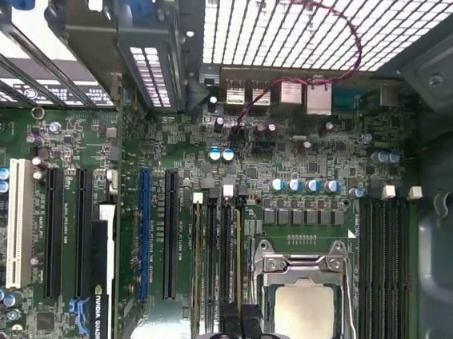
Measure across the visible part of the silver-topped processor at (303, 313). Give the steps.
True span ≈ 4.4 cm
Opposite edges: (274, 313), (334, 313)
Apparent span = 334 - 274 = 60 px
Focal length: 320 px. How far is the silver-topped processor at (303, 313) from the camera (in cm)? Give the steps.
Depth = focal length × true span / apparent span = 320 × 4.4 / 60 = 23.5 cm
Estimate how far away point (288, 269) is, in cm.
22.8
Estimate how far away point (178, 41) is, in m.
0.14
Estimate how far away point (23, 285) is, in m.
0.21
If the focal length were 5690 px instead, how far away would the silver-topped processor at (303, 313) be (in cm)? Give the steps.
Depth = focal length × true span / apparent span = 5690 × 4.4 / 60 = 417.3 cm
